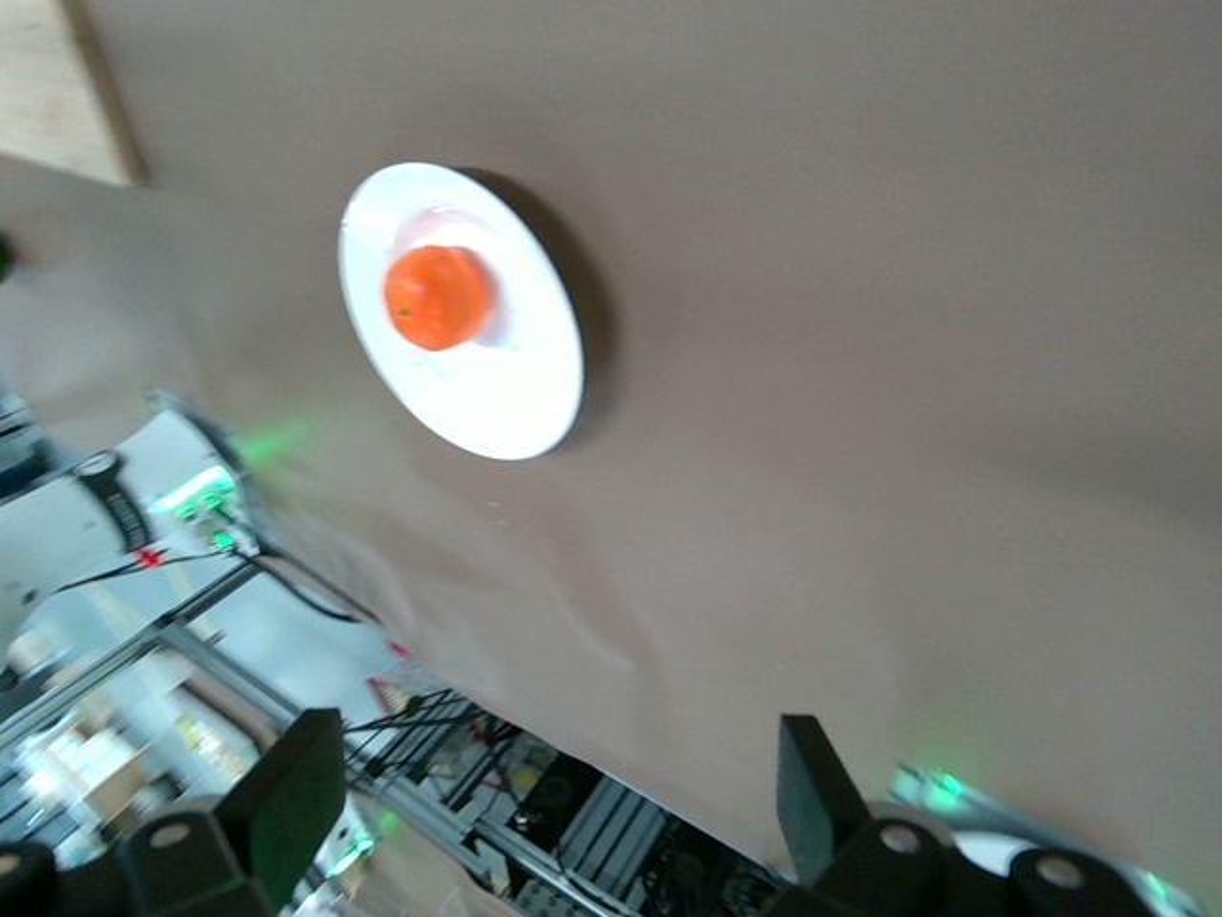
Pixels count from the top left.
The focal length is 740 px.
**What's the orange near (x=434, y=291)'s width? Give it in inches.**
It measures about 2.8 inches.

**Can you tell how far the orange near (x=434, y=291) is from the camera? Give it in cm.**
Around 49.0 centimeters.

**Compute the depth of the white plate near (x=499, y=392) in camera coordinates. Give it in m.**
Maybe 0.569 meters.

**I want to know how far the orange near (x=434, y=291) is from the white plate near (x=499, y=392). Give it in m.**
0.104 meters or so.

